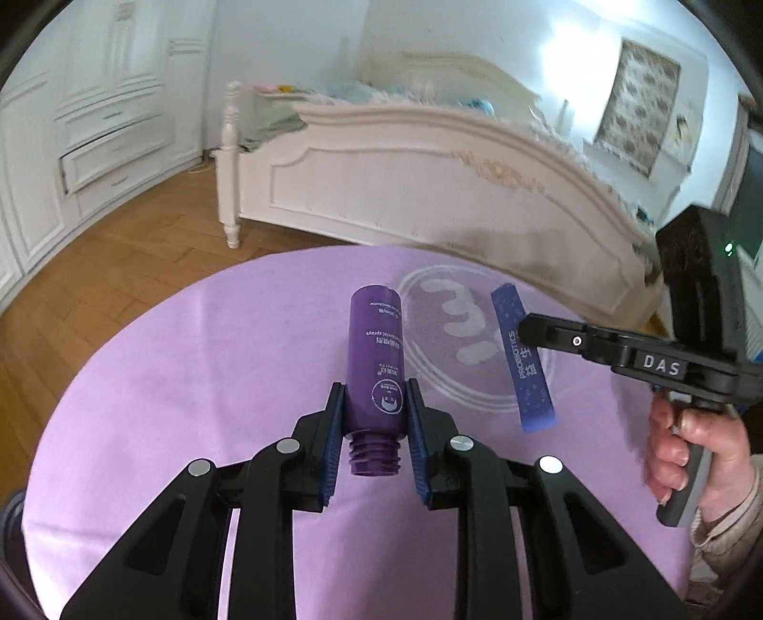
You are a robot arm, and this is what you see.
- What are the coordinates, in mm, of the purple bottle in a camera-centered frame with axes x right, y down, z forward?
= [0, 15, 118]
